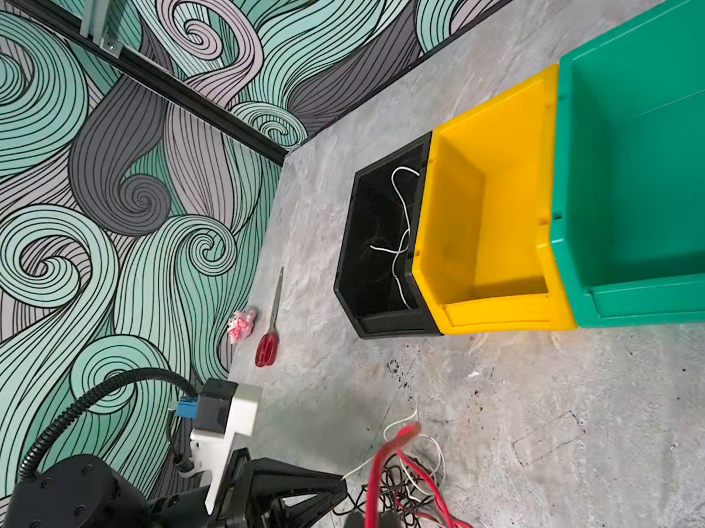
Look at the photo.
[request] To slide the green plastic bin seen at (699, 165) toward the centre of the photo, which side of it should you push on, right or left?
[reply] right
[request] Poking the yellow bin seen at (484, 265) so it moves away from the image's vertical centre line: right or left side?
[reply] left
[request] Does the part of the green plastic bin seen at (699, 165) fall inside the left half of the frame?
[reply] no
